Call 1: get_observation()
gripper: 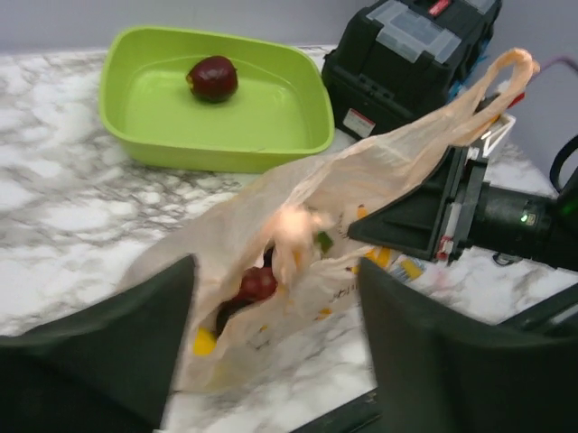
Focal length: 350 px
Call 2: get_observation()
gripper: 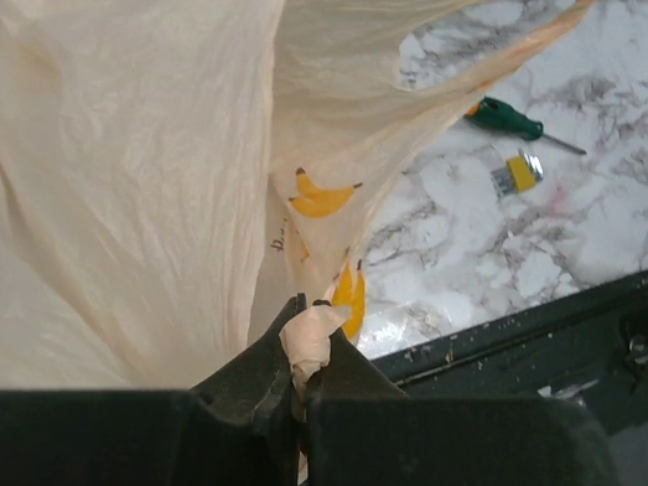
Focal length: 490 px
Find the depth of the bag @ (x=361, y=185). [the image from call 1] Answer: That's 31 centimetres.
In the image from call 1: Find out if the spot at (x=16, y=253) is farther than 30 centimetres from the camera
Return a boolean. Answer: true
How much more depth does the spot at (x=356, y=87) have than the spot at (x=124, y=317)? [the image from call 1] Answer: Around 51 centimetres deeper.
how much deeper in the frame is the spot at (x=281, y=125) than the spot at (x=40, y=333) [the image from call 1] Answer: I'd say 59 centimetres.
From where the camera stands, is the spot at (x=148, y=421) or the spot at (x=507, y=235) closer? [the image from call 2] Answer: The spot at (x=148, y=421), I think.
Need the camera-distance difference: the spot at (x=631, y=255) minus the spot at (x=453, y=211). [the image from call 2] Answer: 8 centimetres, approximately.
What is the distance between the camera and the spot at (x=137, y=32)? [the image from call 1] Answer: About 59 centimetres from the camera.
